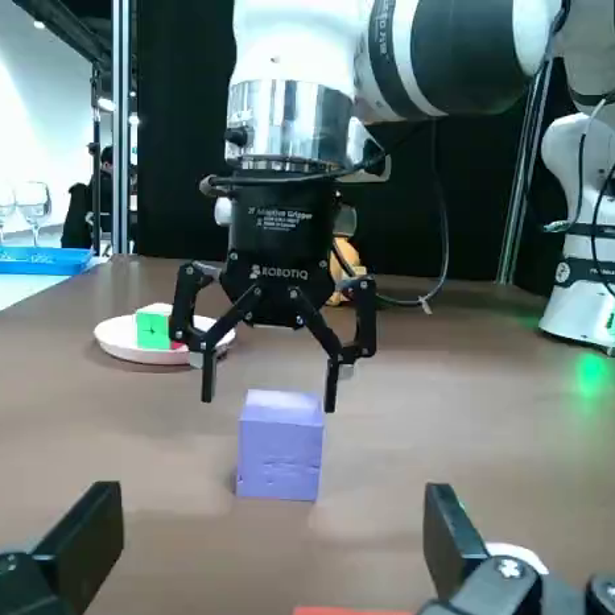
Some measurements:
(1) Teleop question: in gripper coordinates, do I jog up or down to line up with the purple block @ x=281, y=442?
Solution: down
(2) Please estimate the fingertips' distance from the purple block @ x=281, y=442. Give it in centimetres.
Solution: 20.3
